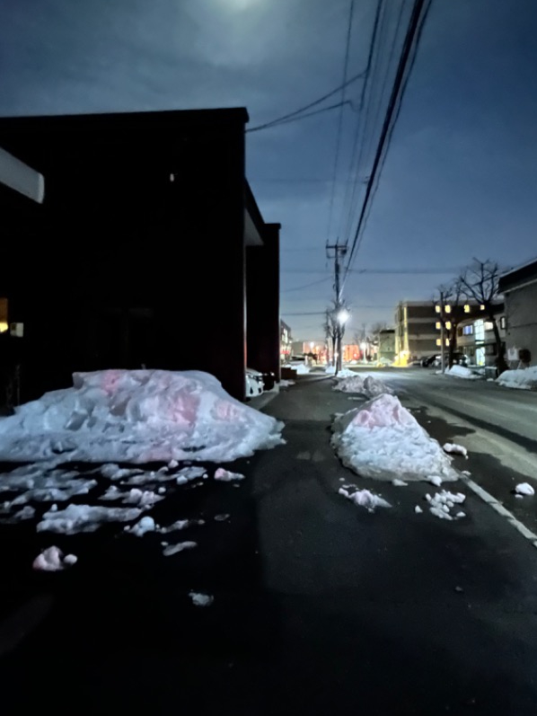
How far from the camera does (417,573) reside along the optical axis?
3.28m

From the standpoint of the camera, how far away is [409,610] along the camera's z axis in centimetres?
281

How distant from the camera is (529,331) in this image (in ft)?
97.6

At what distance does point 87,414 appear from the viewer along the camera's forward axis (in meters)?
9.24

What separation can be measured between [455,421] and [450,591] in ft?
28.7

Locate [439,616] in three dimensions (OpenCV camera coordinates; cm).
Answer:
(116, 174, 272)

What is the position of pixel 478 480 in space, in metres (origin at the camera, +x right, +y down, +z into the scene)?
(3.03, 1.75, 5.68)

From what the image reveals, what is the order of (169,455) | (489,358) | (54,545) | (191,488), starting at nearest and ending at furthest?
(54,545)
(191,488)
(169,455)
(489,358)

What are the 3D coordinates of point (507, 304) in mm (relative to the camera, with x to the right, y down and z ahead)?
(20700, -4555, 33200)

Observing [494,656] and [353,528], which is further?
[353,528]

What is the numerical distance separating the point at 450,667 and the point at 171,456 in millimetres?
5415

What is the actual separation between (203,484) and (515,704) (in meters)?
4.26

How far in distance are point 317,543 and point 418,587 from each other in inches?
41.2

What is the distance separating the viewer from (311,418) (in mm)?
11590

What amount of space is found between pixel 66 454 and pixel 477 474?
674cm

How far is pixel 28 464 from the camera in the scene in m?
6.90

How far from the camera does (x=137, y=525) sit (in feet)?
14.1

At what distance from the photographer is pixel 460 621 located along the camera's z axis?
267 centimetres

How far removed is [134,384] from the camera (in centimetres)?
994

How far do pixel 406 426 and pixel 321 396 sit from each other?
9.45 metres

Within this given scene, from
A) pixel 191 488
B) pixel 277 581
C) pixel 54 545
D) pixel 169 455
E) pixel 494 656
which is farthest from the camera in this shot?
pixel 169 455

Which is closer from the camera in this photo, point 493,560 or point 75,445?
point 493,560

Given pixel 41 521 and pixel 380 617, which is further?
pixel 41 521
